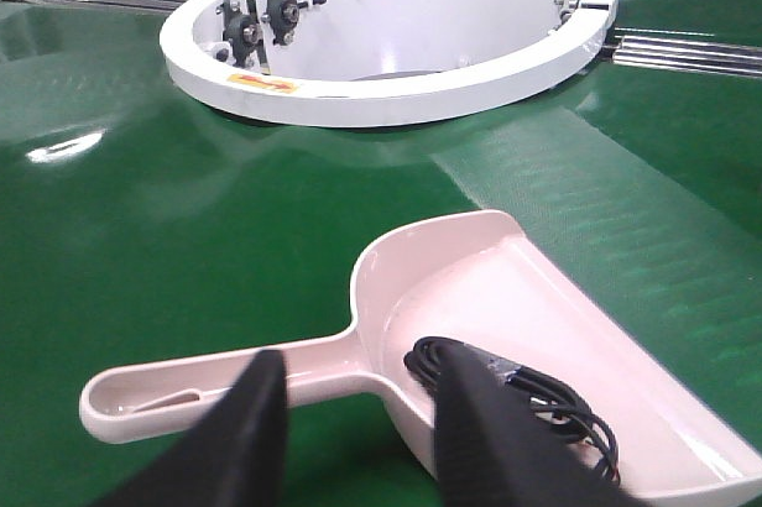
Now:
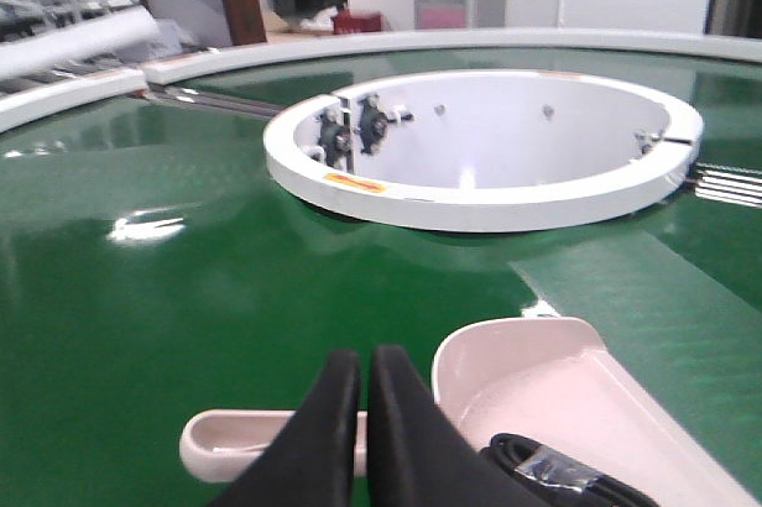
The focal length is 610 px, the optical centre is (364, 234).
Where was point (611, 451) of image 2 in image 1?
[531, 338]
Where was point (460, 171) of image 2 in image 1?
[382, 54]
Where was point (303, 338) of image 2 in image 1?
[222, 259]
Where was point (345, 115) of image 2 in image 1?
[250, 3]
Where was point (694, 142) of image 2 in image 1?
[611, 6]
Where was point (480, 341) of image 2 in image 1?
[399, 246]
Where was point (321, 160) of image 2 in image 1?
[227, 57]
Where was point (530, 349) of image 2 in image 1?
[450, 246]
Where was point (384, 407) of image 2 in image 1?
on the gripper
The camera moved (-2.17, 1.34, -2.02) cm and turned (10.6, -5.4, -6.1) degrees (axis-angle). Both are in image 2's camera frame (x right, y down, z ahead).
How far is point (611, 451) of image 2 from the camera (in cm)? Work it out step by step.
In image 1: (531, 338)
Lens distortion: small
Corrected for the turn = (531, 338) rotated by (-10.6, 5.4, 6.1) degrees = (586, 487)
Shift in y = 487 - 451 = 36 px
Pixels from centre = 487 - 234 = 253 px
Depth = (focal length · move down - pixels from centre · move ahead) / shift = (610 · 1.34 - 253 · (-2.02)) / 36 = (817.4 - (-511.06)) / 36 = 1328.46 / 36 = 36.9 cm
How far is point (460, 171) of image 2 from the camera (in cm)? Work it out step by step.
In image 1: (382, 54)
Lens distortion: small
Corrected for the turn = (382, 54) rotated by (-10.6, 5.4, 6.1) degrees = (451, 176)
Shift in x = 451 - 460 = -9 px, too small to triangulate
Depth ≈ 116.8 cm
